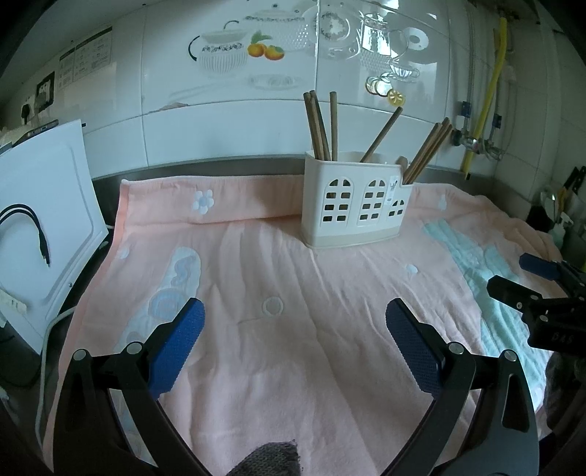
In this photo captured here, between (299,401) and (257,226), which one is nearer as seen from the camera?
(299,401)

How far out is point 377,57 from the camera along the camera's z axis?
0.32m

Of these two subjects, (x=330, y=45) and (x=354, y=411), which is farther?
(x=330, y=45)

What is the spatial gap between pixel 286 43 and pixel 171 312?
46.0cm

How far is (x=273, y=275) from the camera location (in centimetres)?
30.6

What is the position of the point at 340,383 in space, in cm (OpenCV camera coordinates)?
(4.4, 14.2, 18.2)

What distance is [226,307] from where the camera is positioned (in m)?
0.25

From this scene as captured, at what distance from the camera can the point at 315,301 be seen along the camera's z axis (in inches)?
10.70

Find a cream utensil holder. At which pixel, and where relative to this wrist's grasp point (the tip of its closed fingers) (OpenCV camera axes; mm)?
(353,205), offset (89, -82, 202)

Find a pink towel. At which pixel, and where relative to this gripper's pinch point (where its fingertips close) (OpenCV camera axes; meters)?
[286,286], offset (-0.011, 0.030, 0.159)

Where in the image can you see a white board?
(44, 220)

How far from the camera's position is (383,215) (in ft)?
1.19

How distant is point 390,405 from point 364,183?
287mm

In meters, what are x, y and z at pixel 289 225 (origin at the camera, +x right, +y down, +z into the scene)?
(-0.010, -0.020, 0.412)

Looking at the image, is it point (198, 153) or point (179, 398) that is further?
point (198, 153)

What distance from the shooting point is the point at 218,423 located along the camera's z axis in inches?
5.43

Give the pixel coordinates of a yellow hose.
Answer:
(492, 91)

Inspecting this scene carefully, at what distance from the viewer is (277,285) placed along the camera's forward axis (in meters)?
0.29

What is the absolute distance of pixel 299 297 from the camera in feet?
0.90

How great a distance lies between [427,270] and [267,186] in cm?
31.5

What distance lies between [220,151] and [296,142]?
0.475 ft
